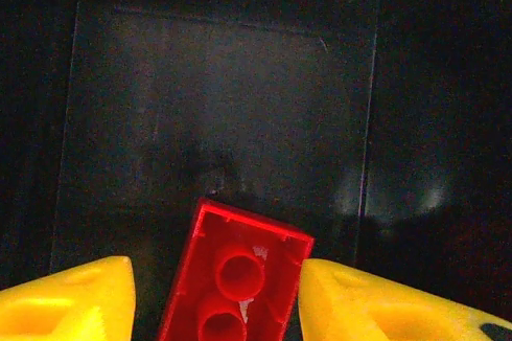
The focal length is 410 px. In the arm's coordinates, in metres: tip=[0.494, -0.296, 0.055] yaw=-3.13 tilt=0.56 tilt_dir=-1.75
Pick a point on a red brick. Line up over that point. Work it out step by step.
Red brick: at (231, 313)
Spot straight below the gripper: (212, 265)
Gap right in the image ≈ 0.005 m
Gap up in the image ≈ -0.012 m
Image right, in the arm's axes = (cos(yaw), sin(yaw)) = (cos(-3.13), sin(-3.13)) = (-1.000, -0.012)
Image up, in the arm's axes = (-sin(yaw), cos(yaw)) = (0.012, -1.000)
Move = gap right × image right + gap up × image up = 0.005 × (-1.000, -0.012) + (-0.012) × (0.012, -1.000) = (-0.005, 0.012) m
Goal = tip + move = (0.494, -0.296) + (-0.005, 0.012) = (0.489, -0.284) m
Distance to move = √((-0.005)² + 0.012²) = 0.013 m
Already lined up (within 0.02 m)? 0.013 < 0.02, so yes
